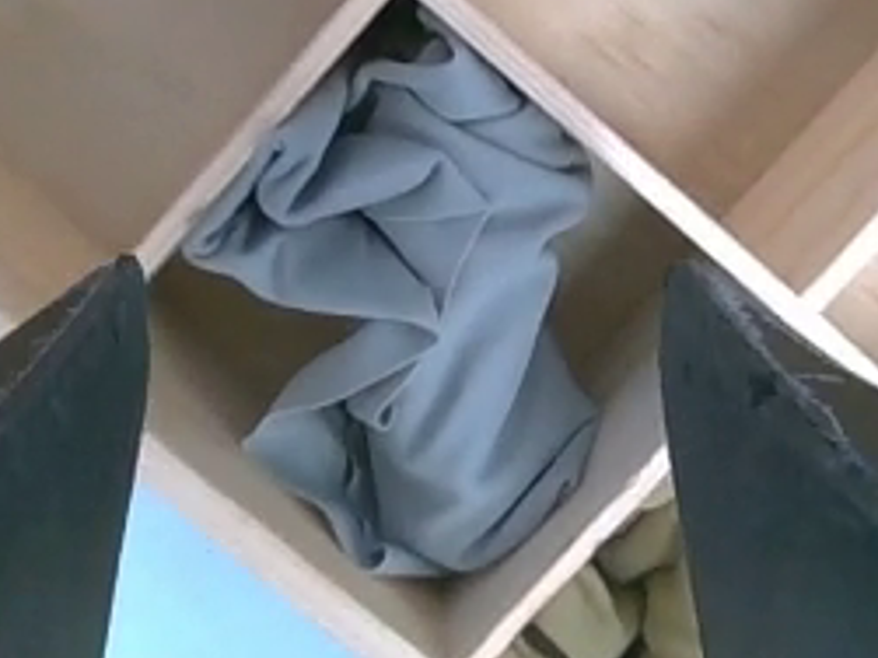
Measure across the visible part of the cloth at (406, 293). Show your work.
True span ≈ 6.9 cm
Edges: (262, 148), (578, 465)
Span in pixels = √((578 − 262)² + (465 − 148)²) = 448 px
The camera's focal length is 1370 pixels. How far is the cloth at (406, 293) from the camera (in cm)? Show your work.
Depth = focal length × true span / span in pixels = 1370 × 6.9 / 448 = 21.1 cm
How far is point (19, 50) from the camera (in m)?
0.230
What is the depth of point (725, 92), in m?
0.233
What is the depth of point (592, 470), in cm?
20.5
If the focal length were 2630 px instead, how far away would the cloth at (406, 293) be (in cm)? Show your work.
Depth = focal length × true span / span in pixels = 2630 × 6.9 / 448 = 40.5 cm
